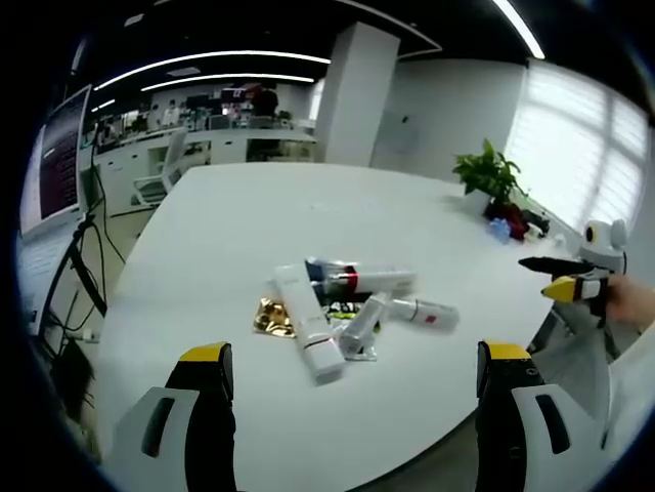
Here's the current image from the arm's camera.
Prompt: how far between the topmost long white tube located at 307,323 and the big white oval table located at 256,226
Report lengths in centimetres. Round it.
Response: 31

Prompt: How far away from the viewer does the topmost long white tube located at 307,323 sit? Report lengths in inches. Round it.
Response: 10

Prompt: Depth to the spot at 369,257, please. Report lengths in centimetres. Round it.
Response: 46

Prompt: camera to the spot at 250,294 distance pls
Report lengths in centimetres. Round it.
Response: 31

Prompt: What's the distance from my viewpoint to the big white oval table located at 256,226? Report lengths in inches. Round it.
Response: 19

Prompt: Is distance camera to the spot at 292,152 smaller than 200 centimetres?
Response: No.

